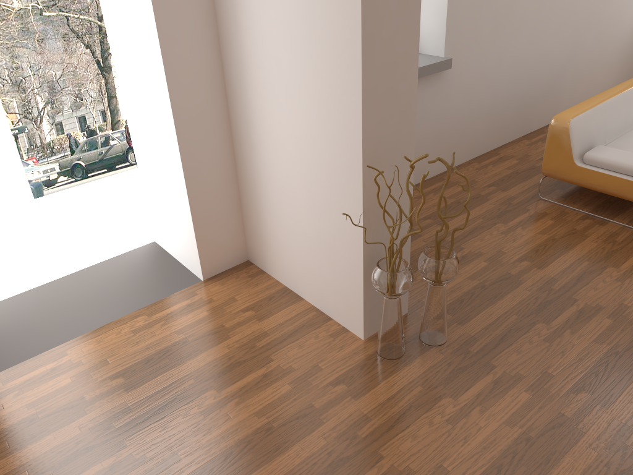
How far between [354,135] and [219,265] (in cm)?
154

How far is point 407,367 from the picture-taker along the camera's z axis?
277 centimetres

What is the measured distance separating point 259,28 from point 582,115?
2581 mm

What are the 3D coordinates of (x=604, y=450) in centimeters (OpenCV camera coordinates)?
(121, 89, 229)

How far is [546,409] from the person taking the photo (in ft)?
8.18

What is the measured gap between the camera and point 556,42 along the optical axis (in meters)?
5.24

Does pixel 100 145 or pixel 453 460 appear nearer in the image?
pixel 453 460

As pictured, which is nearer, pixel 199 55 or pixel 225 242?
pixel 199 55

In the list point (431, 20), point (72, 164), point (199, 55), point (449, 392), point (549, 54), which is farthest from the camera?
point (549, 54)

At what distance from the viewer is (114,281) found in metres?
3.94

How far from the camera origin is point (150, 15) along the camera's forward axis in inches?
109

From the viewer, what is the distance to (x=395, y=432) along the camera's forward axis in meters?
2.43

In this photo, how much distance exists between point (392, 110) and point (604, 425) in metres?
1.67

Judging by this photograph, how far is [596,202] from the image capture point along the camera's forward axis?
4186 mm

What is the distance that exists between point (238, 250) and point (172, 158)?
77 centimetres

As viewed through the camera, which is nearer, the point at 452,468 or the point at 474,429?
the point at 452,468

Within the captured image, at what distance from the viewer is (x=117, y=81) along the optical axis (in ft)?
15.8

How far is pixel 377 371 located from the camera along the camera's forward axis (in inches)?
108

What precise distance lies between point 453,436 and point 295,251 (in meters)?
1.33

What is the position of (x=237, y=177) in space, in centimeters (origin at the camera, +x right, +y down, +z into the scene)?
(-49, -37, 342)

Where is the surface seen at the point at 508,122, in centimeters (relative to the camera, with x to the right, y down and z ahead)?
(183, -109, 522)

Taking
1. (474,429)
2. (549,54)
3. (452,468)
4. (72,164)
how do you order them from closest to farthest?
(452,468)
(474,429)
(72,164)
(549,54)

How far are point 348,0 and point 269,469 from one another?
193cm
